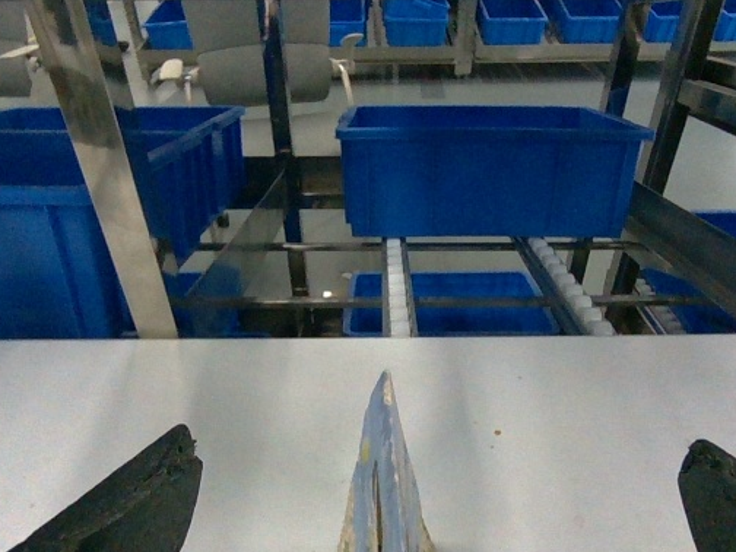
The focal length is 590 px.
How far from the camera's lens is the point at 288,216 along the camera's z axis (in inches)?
48.27

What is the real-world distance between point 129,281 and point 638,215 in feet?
2.79

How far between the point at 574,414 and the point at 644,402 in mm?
60

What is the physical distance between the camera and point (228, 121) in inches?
41.10

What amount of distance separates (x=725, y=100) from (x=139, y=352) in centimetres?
91.6

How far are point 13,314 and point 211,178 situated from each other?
1.413 ft

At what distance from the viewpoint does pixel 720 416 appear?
438mm

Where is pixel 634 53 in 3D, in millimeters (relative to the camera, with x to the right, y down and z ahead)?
(470, -392, 1041)

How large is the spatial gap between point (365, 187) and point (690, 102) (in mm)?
587

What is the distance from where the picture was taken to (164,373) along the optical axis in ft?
1.63

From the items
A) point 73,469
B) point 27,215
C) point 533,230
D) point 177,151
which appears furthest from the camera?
point 533,230

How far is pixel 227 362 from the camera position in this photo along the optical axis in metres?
0.50

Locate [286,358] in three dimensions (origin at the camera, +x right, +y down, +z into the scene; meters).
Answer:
(-0.070, 0.072, 0.508)

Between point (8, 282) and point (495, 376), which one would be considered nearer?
point (495, 376)

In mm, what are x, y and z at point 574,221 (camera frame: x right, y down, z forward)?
(324, -85, 914)

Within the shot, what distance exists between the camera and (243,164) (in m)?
1.18

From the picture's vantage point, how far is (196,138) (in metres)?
0.85

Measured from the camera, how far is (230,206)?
1096 mm

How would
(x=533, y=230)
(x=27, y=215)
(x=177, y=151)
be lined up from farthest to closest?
(x=533, y=230), (x=177, y=151), (x=27, y=215)

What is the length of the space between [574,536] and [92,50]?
0.44m

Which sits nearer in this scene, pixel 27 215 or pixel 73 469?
pixel 73 469

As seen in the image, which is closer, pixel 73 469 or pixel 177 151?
pixel 73 469

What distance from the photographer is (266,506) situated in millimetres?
388
